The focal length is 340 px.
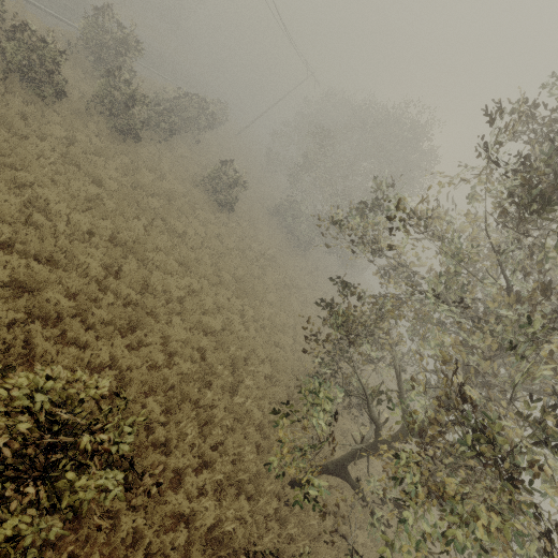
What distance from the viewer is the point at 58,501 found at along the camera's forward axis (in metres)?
4.45

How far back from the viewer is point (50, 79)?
14054 mm

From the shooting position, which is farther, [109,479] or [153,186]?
[153,186]

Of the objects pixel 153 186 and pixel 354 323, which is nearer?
pixel 354 323

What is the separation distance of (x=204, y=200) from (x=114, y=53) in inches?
360

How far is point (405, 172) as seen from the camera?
1111 inches

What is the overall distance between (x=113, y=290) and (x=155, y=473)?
22.5ft

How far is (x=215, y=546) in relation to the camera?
7.15m

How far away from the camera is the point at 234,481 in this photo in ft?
29.2

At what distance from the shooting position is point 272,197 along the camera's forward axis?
34981 millimetres

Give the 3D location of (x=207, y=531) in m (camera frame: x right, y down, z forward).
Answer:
(-1.58, 5.68, 7.74)

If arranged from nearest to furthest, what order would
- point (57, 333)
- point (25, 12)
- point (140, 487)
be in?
point (140, 487), point (57, 333), point (25, 12)

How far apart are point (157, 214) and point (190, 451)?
10242 mm

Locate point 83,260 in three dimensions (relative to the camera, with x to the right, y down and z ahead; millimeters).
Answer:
(-5267, -501, 9706)

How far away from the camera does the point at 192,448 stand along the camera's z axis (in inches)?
350

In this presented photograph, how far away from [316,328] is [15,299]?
1502 cm

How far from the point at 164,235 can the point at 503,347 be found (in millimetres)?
12175

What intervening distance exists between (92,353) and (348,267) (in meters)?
25.2

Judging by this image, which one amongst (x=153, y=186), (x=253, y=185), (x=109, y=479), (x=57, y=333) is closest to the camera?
(x=109, y=479)

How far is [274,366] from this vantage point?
45.9 ft

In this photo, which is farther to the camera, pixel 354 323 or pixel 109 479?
pixel 354 323

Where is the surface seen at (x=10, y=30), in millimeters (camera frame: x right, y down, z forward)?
(-9008, -8364, 12410)

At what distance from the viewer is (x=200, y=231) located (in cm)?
1677
